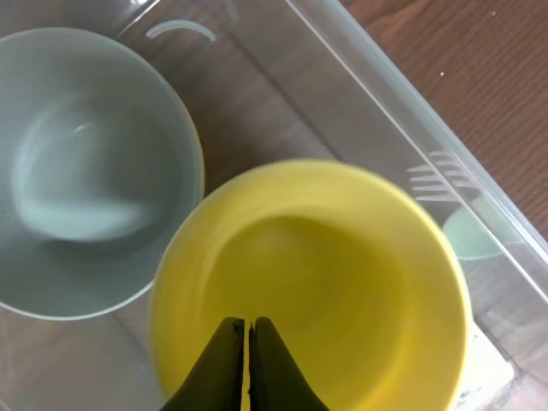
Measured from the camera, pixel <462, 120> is 20.9 cm away.
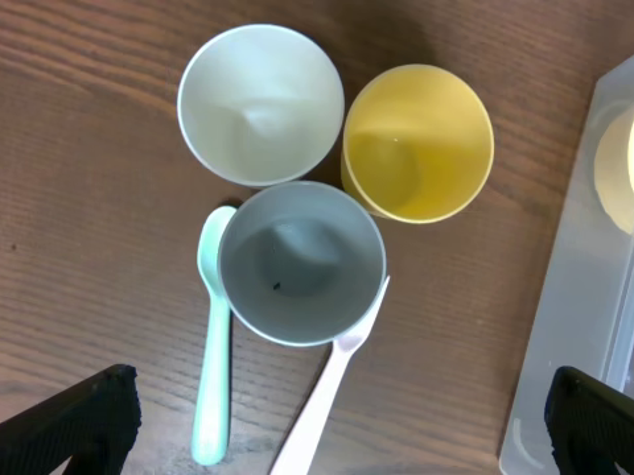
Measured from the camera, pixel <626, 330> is 19.8 cm away.
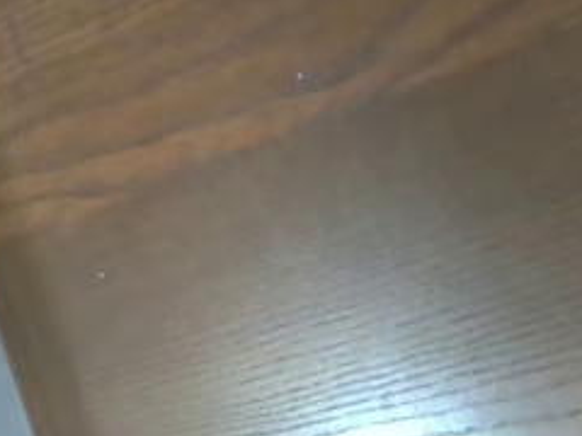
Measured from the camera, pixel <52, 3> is 38.7 cm away.
